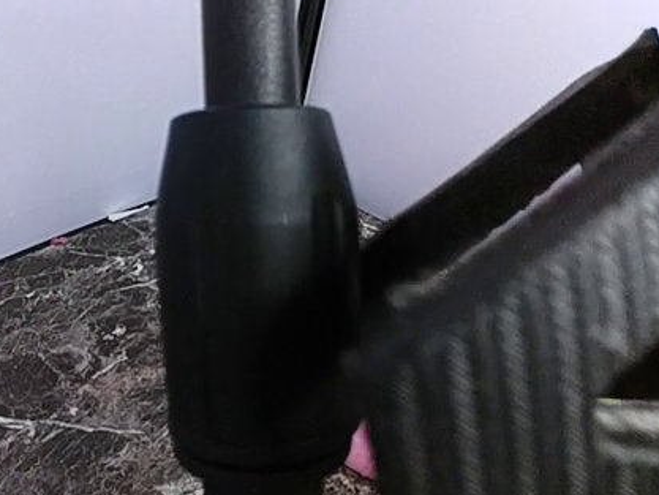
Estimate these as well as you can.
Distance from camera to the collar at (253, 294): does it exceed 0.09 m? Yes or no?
No.
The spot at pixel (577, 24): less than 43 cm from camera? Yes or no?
No.
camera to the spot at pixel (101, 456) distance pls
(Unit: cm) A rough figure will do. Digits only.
37
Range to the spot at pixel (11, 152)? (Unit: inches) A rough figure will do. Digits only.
20
